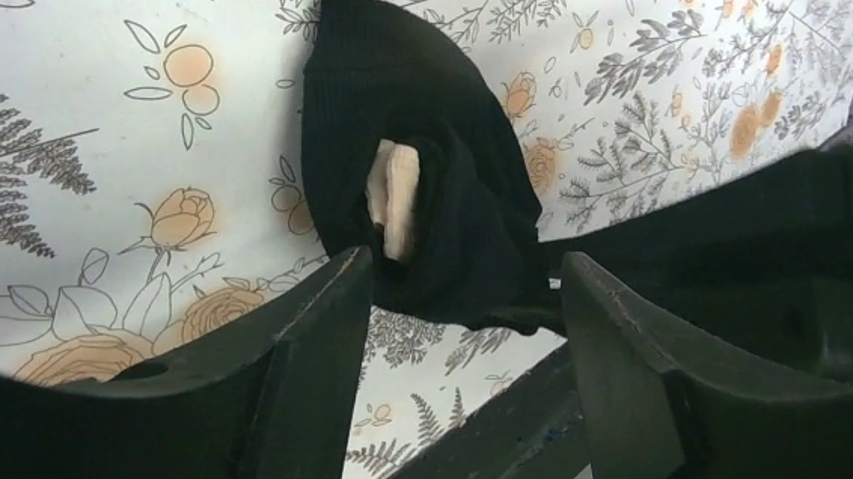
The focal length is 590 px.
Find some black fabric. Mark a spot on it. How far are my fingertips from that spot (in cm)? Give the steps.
Where the fingertips would meet: pixel (465, 265), depth ≈ 14.9 cm
Black fabric: pixel (386, 76), depth ≈ 18.4 cm
Forward = object depth - fingertip depth = 18.4 - 14.9 = 3.5 cm
Right of the fingertips ≈ -2.5 cm
Down from the fingertips ≈ -5.5 cm
Straight-line distance = √(forward² + right² + down²) = √(3.5² + (-2.5)² + (-5.5)²) = 7.0 cm
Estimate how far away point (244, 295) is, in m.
0.191
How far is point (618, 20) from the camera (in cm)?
28.1
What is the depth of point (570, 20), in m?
0.258
